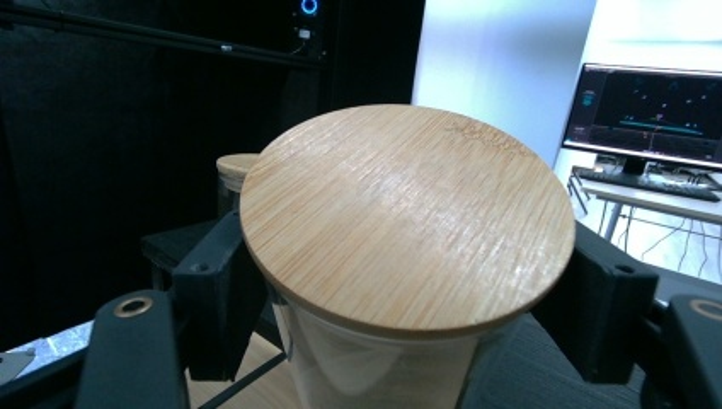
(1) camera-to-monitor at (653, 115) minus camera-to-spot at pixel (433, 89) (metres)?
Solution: roughly -0.34 m
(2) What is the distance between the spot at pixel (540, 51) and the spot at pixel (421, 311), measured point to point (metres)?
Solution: roughly 1.81 m
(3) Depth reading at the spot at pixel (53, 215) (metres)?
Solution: roughly 1.00 m
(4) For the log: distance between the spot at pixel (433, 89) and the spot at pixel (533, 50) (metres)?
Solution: roughly 0.46 m
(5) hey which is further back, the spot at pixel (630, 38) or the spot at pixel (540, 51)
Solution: the spot at pixel (630, 38)
